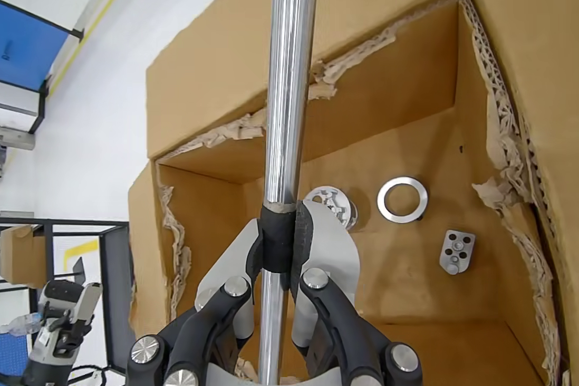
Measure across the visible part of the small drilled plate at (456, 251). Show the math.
Real size ≈ 4.4 cm
Opposite edges: (451, 274), (461, 231)
Size in the image = √((461 - 451)² + (274 - 231)²) = 44 px
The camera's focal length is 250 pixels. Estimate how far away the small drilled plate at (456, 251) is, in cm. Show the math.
Distance from the camera = focal length × real size / size in the image = 250 × 4.4 / 44 = 25.0 cm
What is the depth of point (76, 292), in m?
0.40
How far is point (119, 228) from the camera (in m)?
1.32
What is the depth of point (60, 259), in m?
2.54
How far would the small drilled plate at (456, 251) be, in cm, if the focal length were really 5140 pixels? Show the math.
Distance from the camera = focal length × real size / size in the image = 5140 × 4.4 / 44 = 514.0 cm
